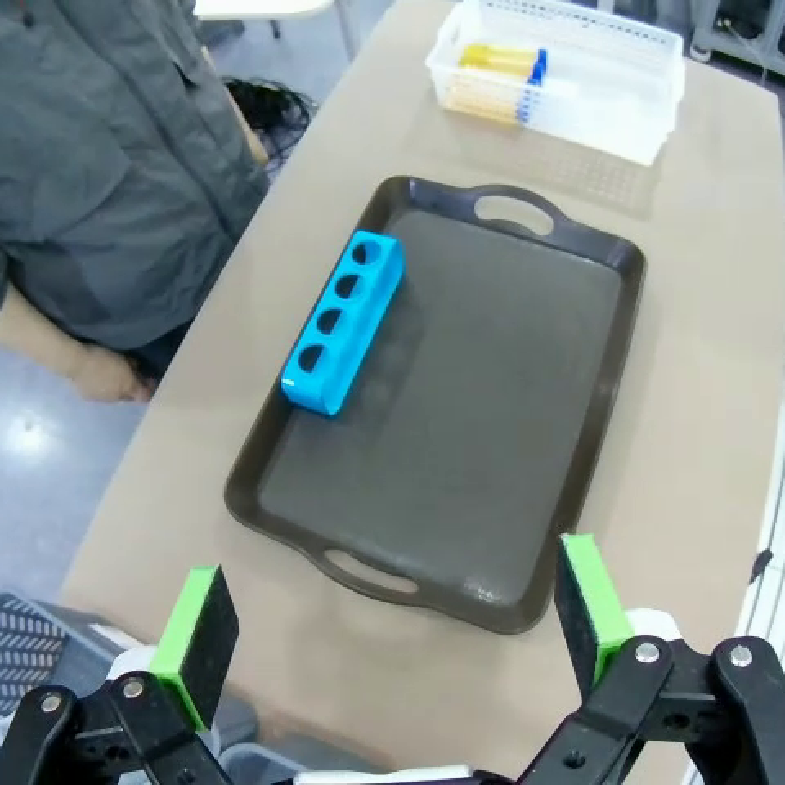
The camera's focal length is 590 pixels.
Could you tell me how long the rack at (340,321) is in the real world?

The longest side of the rack at (340,321) is approximately 172 mm.

